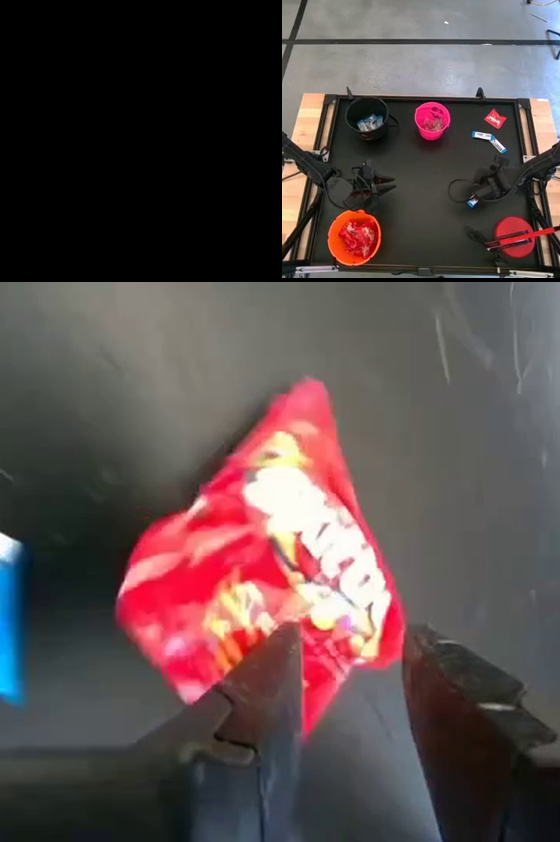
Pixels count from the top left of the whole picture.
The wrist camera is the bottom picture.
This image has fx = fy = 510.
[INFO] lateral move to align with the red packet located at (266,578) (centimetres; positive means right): -1.9
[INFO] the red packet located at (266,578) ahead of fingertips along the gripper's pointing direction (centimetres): 0.7
